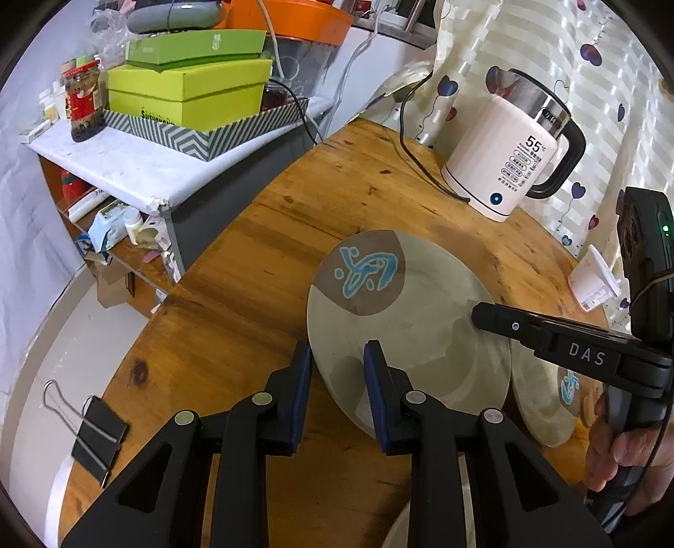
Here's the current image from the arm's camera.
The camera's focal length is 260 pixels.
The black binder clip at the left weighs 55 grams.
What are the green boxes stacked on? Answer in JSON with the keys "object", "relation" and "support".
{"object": "green boxes", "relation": "on", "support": "patterned tray"}
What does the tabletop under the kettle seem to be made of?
Wood
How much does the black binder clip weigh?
The black binder clip weighs 55 grams.
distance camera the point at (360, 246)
Estimated at 16.8 cm.
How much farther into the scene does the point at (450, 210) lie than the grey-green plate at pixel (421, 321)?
14.5 cm.
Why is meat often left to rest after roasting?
Resting helps the meat hold on to its juices when it is cut.
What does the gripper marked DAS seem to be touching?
A large round plate
